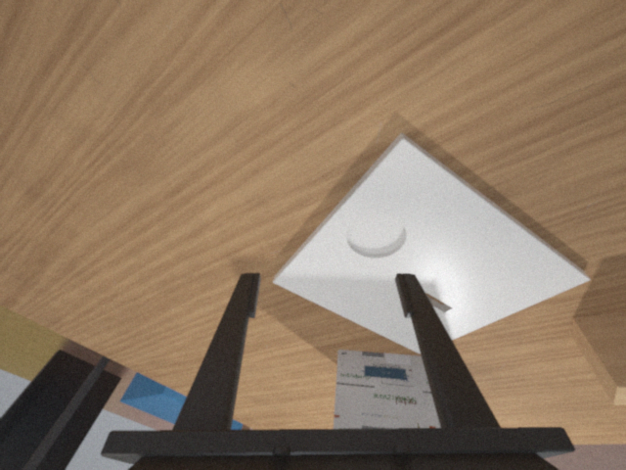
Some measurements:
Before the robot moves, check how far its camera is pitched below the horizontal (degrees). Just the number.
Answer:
48
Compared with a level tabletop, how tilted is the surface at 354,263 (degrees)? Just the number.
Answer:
0
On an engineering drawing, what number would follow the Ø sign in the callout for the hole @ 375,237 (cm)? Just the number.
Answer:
4.2
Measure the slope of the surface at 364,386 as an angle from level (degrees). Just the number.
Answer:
90
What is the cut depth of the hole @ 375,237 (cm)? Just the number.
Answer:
0.5
